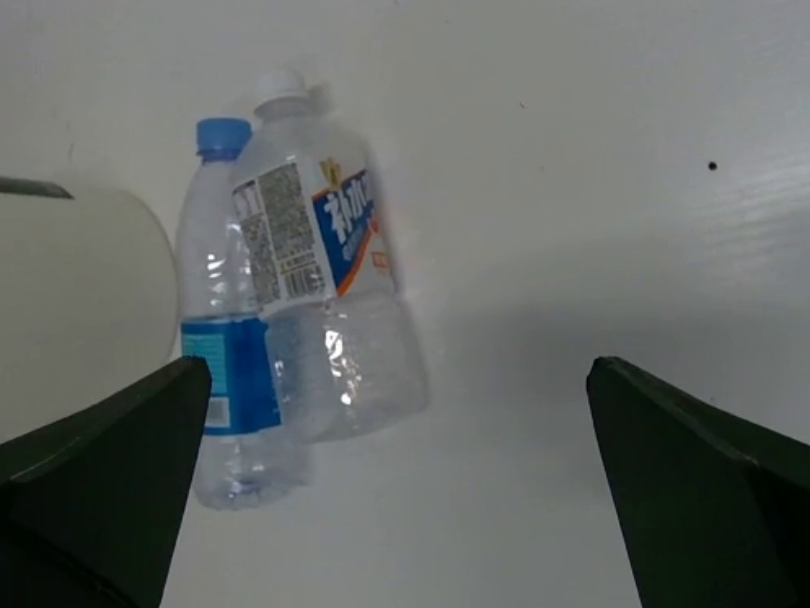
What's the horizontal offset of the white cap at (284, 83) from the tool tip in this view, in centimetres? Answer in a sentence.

In the left-right direction, the white cap at (284, 83) is displaced from the claw by 6.6 centimetres to the left.

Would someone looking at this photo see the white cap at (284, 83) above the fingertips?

Yes.

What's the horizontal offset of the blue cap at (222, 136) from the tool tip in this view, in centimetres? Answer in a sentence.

In the left-right direction, the blue cap at (222, 136) is displaced from the claw by 10.1 centimetres to the left.

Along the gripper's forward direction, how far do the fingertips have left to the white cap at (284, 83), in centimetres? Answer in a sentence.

Moving straight along its axis, the tool tip reaches the level of the white cap at (284, 83) after 23.8 centimetres.

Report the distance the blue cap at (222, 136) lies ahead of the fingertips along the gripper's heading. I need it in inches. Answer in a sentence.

Looking down the gripper's axis, the fingertips are behind the blue cap at (222, 136) by 8.5 inches.

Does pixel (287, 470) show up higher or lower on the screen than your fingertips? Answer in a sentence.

In the image, pixel (287, 470) appears lower than the fingertips.

